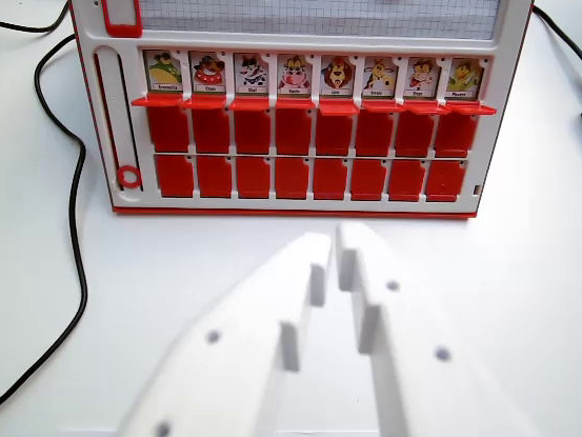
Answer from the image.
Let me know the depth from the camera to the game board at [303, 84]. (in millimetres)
268 millimetres
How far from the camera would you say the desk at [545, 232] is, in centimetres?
32 centimetres
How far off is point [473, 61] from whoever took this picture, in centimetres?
26 centimetres
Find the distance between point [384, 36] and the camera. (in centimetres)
25 centimetres
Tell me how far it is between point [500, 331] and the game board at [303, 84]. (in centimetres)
25 centimetres
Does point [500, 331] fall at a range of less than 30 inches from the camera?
yes
